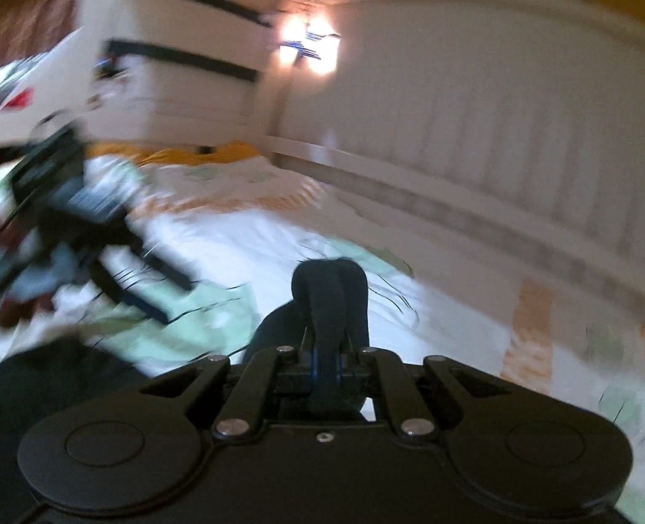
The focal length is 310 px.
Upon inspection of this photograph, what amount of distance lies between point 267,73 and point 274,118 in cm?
22.5

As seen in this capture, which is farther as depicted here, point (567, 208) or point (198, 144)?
point (198, 144)

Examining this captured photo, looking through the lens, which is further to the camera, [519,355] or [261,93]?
[261,93]

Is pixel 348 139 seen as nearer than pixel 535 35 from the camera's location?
No

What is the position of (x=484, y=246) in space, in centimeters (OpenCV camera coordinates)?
(49.0, -4.8, 86.3)

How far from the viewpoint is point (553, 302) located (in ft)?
2.150

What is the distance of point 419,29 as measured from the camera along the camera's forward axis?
35.55 inches

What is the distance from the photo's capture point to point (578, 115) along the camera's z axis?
62.9 centimetres

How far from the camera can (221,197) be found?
3.035 feet

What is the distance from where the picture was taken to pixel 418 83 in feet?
3.131

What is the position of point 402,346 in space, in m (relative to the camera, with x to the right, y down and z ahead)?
(0.113, 0.120, 0.428)

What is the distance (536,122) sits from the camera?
0.727 metres

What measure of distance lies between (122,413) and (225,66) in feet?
4.579

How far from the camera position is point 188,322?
0.393 metres

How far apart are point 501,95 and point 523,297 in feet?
2.096

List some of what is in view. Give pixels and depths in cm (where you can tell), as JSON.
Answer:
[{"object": "black garment", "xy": [330, 290]}, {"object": "lit star lamp", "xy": [307, 50], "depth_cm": 117.9}]

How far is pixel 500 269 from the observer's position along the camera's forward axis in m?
0.784

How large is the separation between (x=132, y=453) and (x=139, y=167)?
1007mm
